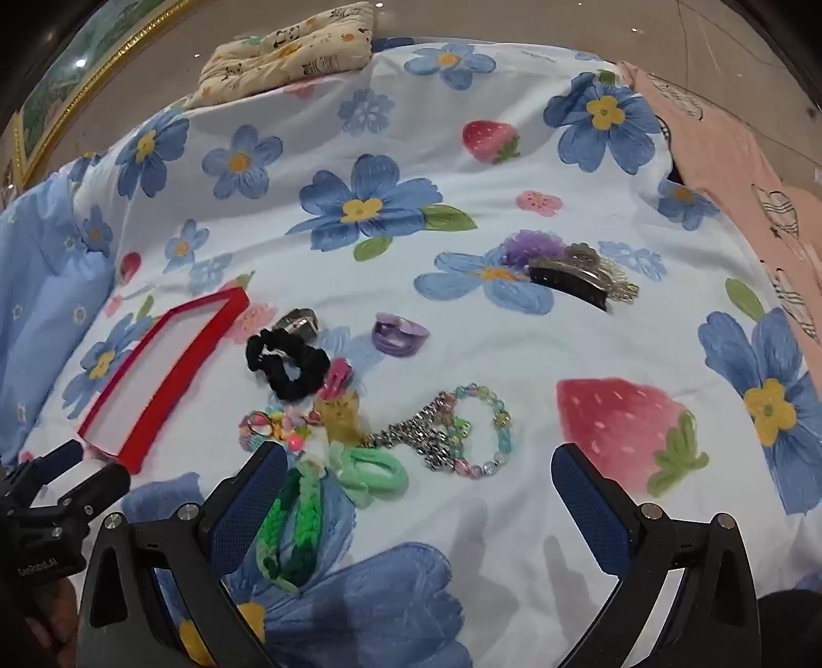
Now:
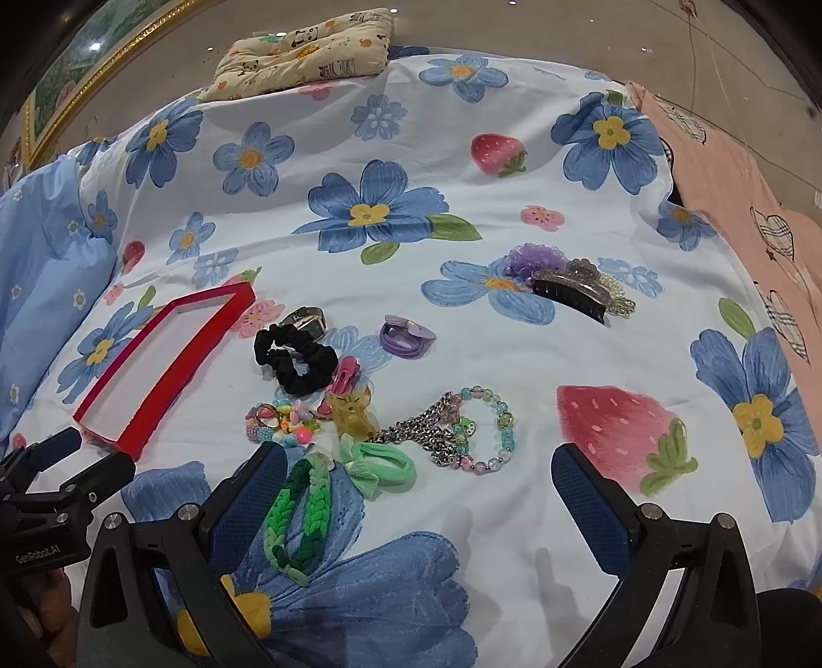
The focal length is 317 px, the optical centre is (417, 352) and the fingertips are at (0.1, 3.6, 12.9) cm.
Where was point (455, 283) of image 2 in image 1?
[449, 275]
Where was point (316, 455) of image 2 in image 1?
[307, 463]
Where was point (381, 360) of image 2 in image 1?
[374, 361]
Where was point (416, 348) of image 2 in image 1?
[408, 346]
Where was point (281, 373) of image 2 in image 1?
[273, 379]
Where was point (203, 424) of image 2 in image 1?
[198, 434]
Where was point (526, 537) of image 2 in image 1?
[525, 544]
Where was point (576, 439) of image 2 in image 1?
[577, 438]
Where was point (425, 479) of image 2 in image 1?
[418, 485]
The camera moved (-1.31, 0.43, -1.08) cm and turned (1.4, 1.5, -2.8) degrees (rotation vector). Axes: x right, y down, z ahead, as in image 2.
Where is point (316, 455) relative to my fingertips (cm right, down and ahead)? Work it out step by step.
Match in image 1: (307, 463)
Lens distortion: too large to triangulate
Depth ≈ 19.2 cm
Right of the camera ≈ -6.6 cm
Down from the camera ≈ 6.7 cm
Offset = (right, down, depth) - fingertips = (-6.6, 6.7, 19.2) - (0.1, 3.6, 12.9) = (-6.7, 3.1, 6.3) cm
Would the fingertips close on that exact spot? no
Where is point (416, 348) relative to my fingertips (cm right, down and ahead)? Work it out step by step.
Match in image 1: (408, 346)
Lens distortion: small
Without the rotation = (408, 346) rotated by (-1.4, -1.5, 2.8) degrees = (400, 353)
Shift in x = 400 - 416 = -16 px
Pixels from centre = 400 - 417 = -17 px
Depth = (focal length * move right - pixels from centre * move ahead) / shift = (317 * (-1.31) - (-17) * (-1.08)) / (-16) = (-415.27 - 18.36) / (-16) = -433.63 / (-16) = 27.1 cm
Right of the camera = (x - centre x) * depth / focal length = (416 - 417) * 27.1 / 317 = -0.1 cm
Down from the camera = (y - centre y) * depth / focal length = (348 - 352) * 27.1 / 317 = -0.3 cm
Offset = (right, down, depth) - fingertips = (-0.1, -0.3, 27.1) - (0.1, 3.6, 12.9) = (-0.2, -3.9, 14.2) cm
Would the fingertips close on that exact spot? no
